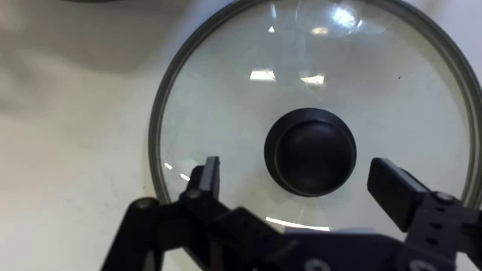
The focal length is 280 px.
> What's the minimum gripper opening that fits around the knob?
Roughly 61 mm.
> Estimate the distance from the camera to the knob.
The knob sits about 176 mm away.
